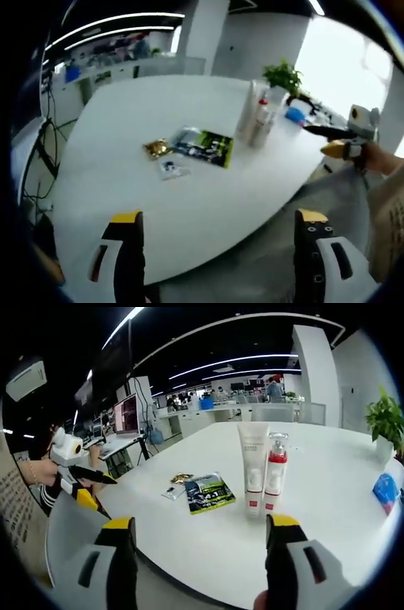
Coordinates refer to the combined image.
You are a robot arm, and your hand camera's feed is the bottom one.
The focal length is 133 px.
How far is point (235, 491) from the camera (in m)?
0.346
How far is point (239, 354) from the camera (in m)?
3.429
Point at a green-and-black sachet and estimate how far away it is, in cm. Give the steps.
Position in the image: (209, 492)
Edges: (187, 498), (227, 486)
Size in the image = sqrt((227 - 187)^2 + (498 - 486)^2) = 42 px
Real size ≈ 11.8 cm
Depth = focal length * real size / size in the image = 133 * 11.8 / 42 = 37.4 cm
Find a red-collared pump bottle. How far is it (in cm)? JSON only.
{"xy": [274, 472], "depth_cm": 19.4}
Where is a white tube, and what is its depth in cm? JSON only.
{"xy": [252, 468], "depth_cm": 24.5}
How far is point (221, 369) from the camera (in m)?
4.769
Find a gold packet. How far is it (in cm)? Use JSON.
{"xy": [181, 477], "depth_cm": 46.3}
